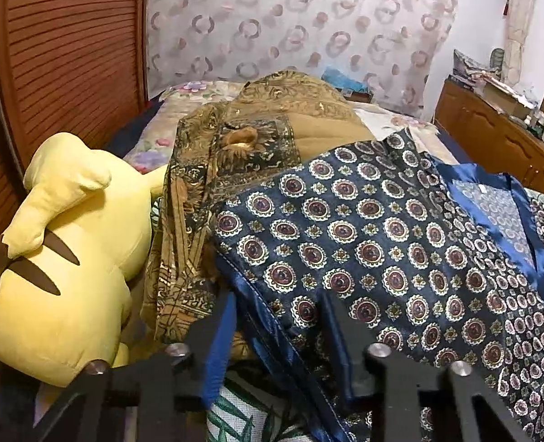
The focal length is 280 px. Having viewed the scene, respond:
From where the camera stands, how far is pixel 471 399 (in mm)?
46

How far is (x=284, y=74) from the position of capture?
0.970 ft

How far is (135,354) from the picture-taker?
1.069 feet

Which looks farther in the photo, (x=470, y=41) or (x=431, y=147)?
(x=470, y=41)

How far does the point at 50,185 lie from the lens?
0.267 metres

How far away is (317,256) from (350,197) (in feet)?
0.131

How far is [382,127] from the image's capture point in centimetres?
111.2

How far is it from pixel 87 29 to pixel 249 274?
0.779 metres

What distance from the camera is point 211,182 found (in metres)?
0.181

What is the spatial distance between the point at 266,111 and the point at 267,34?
1.740 meters

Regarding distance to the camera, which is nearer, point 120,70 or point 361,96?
point 120,70

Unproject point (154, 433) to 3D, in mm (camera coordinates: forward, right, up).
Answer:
(44, -26, -46)

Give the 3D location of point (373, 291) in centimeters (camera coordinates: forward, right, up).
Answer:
(11.8, 4.6, -3.2)

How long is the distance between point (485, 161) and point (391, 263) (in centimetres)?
191.6

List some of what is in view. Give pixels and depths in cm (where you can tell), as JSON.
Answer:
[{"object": "brown patterned blanket", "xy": [258, 138], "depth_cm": 20.0}, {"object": "yellow plush toy", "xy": [59, 260], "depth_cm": 26.2}, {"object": "patterned curtain", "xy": [299, 11], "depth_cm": 144.7}, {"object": "slatted wooden doors", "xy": [36, 60]}, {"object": "wooden dresser", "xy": [512, 151], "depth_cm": 117.0}]

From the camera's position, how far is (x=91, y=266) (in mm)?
298

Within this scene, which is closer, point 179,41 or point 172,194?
point 172,194

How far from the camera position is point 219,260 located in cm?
12.4
